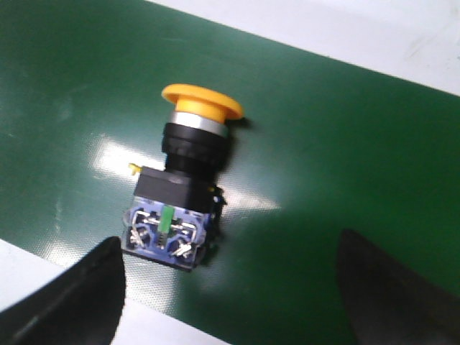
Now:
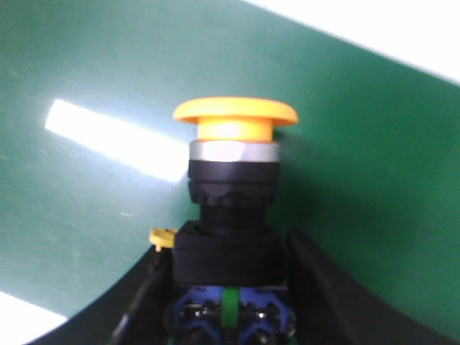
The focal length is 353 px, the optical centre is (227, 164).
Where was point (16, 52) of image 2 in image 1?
[139, 94]
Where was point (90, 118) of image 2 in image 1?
hidden
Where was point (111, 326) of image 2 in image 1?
on the gripper
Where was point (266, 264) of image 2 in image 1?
moved
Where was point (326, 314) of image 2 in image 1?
on the gripper
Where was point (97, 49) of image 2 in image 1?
hidden
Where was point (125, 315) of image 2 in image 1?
on the gripper
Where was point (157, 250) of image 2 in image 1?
on the gripper
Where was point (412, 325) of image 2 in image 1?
on the gripper
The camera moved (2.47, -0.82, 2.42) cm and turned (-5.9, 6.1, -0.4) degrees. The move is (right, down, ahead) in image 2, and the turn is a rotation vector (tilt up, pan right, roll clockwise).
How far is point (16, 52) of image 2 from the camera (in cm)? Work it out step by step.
In image 1: (139, 94)
Lens distortion: small
Without the rotation = (139, 94) rotated by (5.9, -6.1, 0.4) degrees = (95, 51)
Shift in x = 95 - 16 = 79 px
Pixels from centre = 95 - 227 = -132 px
Depth = (focal length × move right - pixels from centre × move ahead) / shift = (353 × 2.47 - (-132) × 2.42) / 79 = (871.91 - (-319.44)) / 79 = 1191.35 / 79 = 15.1 cm
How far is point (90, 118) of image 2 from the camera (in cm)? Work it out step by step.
In image 1: hidden, so can't triangulate
Depth by eye ≈ 15.5 cm
